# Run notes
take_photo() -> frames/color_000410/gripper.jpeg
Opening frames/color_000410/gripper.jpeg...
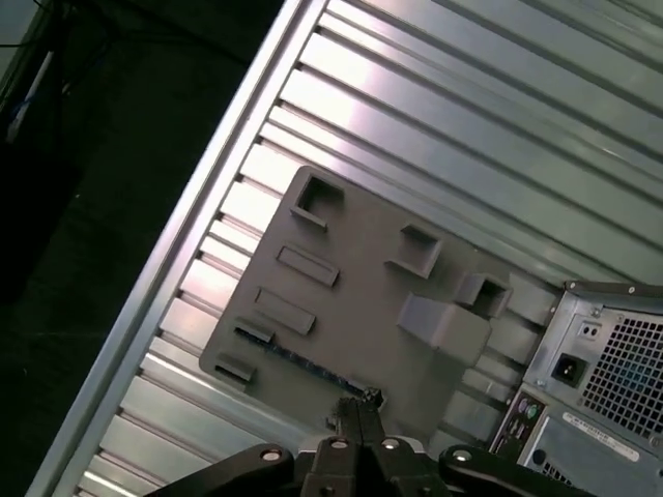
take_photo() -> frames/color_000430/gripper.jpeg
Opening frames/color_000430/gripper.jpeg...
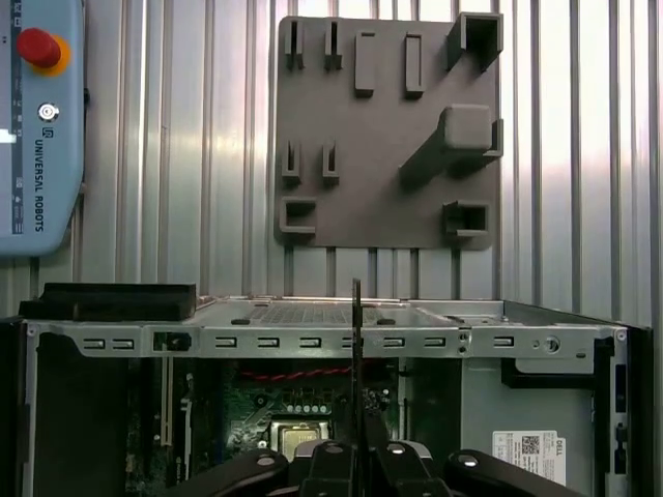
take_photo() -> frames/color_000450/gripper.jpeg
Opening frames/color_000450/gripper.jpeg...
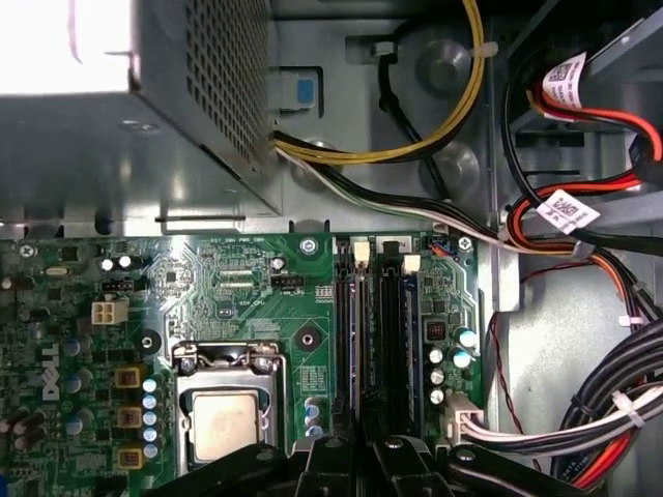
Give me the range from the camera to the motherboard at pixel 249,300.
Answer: Somewhere near 19.1 centimetres.
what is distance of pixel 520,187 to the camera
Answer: About 13.7 centimetres.
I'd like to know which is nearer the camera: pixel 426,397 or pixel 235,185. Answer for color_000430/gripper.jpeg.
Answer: Pixel 426,397 sits closer.
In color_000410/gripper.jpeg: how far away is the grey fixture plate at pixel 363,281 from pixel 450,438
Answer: Around 16.5 centimetres.
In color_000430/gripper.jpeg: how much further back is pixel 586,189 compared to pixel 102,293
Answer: It's 15.0 centimetres farther away.
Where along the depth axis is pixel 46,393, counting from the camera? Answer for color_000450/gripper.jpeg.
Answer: Maybe 19.1 centimetres.
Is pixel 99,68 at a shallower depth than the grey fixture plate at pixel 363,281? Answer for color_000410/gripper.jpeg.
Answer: No.
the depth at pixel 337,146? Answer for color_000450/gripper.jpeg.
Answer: Depth: 20.3 centimetres.
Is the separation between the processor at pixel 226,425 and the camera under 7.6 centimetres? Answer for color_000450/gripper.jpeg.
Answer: No.
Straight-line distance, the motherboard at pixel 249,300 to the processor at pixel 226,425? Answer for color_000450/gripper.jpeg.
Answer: roughly 5.7 centimetres
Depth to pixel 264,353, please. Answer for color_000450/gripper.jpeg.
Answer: Maybe 18.8 centimetres.
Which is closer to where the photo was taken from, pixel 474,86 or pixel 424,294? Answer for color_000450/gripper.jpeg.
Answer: Pixel 474,86, by the look of it.
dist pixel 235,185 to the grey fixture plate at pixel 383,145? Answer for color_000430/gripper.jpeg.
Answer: Somewhere around 14.3 centimetres.
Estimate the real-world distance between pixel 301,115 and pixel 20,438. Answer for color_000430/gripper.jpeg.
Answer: Best guess: 31.4 centimetres.
